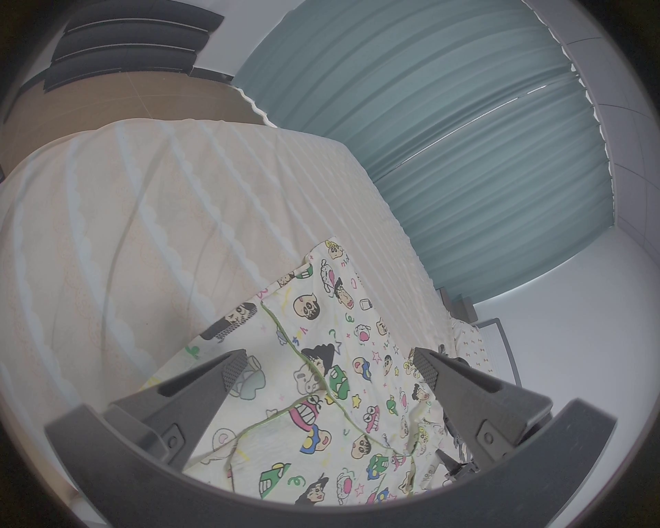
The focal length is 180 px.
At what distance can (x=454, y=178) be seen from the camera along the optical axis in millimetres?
1088

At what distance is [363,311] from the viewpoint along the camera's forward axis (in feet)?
1.164

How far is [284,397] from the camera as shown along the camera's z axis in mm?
161

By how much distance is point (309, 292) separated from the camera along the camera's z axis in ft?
0.852

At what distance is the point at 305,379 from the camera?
0.624ft

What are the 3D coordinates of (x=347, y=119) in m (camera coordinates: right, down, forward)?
(0.139, -1.089, 1.110)

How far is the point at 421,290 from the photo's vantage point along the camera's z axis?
85.3cm

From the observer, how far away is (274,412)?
5.68 inches

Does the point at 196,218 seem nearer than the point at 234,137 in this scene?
Yes

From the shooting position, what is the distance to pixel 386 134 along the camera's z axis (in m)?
1.094

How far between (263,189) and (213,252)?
15.7cm

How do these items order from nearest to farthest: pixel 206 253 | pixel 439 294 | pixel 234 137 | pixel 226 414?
pixel 226 414 < pixel 206 253 < pixel 234 137 < pixel 439 294

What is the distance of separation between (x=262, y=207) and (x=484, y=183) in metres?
1.589

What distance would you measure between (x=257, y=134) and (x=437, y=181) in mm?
1317

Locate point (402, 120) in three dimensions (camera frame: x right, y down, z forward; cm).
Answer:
(52.7, -102.6, 100.1)

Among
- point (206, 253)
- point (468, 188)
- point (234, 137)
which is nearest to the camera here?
point (206, 253)

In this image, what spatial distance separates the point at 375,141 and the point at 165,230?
1.427 meters

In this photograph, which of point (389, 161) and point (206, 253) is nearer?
point (206, 253)

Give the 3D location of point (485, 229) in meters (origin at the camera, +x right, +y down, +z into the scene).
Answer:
(1.326, -0.293, 1.189)

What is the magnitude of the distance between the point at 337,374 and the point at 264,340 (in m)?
0.119

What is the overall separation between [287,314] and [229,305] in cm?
7.2

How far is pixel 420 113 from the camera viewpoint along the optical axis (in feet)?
3.058
